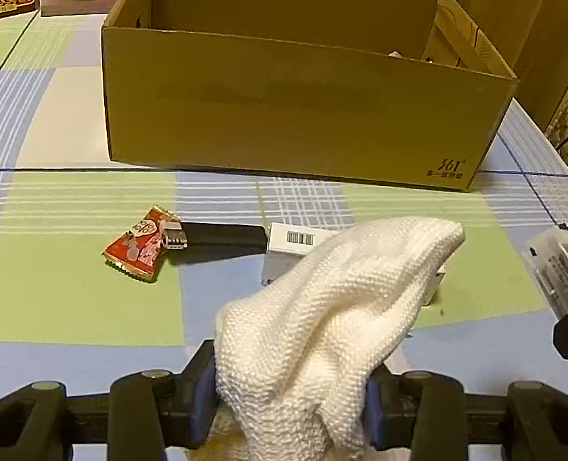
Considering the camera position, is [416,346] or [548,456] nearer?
[548,456]

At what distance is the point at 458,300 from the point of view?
1.227 feet

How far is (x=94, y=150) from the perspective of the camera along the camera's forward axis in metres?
0.424

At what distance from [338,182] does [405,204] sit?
6.3 centimetres

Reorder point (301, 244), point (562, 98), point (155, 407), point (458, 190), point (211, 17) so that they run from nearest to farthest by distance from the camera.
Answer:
point (155, 407) < point (301, 244) < point (458, 190) < point (211, 17) < point (562, 98)

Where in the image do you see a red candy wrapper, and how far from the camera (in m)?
(137, 251), 0.341 m

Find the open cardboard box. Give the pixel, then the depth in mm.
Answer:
(296, 113), 390 mm

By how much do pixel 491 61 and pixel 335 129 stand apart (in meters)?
0.163

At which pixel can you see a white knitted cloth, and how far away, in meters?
(343,316), 0.126 meters

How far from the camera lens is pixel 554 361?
1.123 ft

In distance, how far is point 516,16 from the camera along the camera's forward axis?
34.20 inches

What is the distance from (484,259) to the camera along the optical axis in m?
0.410

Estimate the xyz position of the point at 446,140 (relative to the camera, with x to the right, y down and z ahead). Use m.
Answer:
(0.141, -0.078, 0.417)

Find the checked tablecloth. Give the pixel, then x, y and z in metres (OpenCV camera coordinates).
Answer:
[32,288], at (-0.175, 0.041, 0.319)

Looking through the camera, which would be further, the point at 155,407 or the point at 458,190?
the point at 458,190

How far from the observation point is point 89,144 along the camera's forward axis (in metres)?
0.428

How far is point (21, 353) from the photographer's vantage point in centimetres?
28.3

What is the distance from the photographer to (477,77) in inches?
14.55

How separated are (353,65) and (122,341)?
0.253 metres

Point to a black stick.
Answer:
[222, 234]

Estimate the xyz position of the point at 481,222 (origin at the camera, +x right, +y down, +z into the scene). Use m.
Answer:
(0.183, -0.007, 0.443)

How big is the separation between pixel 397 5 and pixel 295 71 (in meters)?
0.246
